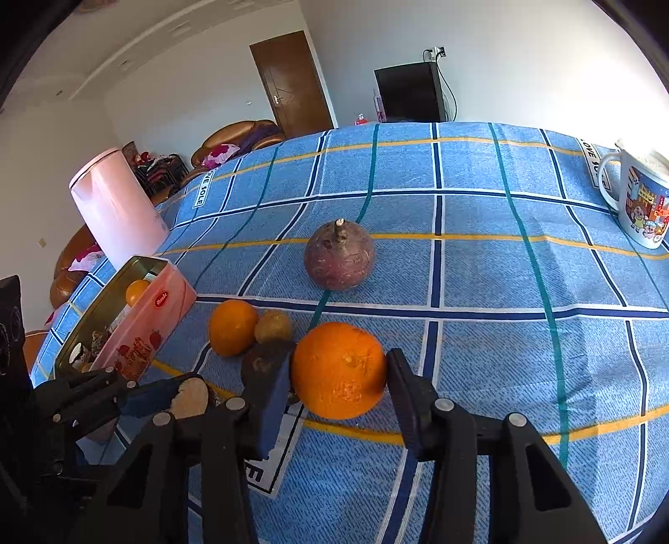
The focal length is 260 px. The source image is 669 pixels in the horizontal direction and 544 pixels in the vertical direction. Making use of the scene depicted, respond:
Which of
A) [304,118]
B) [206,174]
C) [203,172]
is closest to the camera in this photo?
[206,174]

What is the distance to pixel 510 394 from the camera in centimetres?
10.1

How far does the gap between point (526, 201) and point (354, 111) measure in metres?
3.418

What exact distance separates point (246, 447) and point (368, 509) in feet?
0.237

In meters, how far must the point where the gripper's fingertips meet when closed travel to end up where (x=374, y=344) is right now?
0.025

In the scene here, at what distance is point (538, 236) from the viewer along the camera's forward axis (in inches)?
6.56

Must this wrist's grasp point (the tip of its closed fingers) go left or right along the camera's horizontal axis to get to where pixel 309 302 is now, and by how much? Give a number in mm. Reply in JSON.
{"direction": "left", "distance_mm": 22}

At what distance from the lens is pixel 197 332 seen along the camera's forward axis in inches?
7.67

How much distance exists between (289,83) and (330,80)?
69.4 cm

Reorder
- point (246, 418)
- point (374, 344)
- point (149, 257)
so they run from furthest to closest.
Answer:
point (149, 257), point (374, 344), point (246, 418)

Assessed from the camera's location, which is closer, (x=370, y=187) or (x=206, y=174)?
(x=370, y=187)

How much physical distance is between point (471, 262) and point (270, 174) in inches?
11.75

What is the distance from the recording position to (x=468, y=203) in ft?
0.733

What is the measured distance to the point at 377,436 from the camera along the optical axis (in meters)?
0.110

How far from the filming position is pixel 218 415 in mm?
68

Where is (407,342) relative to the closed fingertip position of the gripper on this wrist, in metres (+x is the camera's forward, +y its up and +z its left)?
(0.014, 0.005, -0.039)

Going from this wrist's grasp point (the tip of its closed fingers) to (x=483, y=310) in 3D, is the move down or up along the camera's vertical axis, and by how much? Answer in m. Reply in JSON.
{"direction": "up", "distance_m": 0.023}

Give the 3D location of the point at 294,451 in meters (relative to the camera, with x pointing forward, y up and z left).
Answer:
(0.114, -0.085, 0.023)

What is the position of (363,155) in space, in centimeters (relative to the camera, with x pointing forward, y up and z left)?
(29.1, 16.6, -3.2)

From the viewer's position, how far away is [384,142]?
11.21 inches

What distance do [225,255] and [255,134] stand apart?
11.455 ft

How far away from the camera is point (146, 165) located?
9.157 ft

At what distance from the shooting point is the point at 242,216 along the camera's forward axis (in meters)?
0.330

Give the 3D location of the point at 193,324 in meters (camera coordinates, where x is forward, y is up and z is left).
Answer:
(0.203, -0.033, 0.130)

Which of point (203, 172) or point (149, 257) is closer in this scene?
point (149, 257)

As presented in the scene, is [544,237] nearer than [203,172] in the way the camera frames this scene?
Yes

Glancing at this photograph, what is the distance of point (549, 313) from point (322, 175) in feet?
0.943
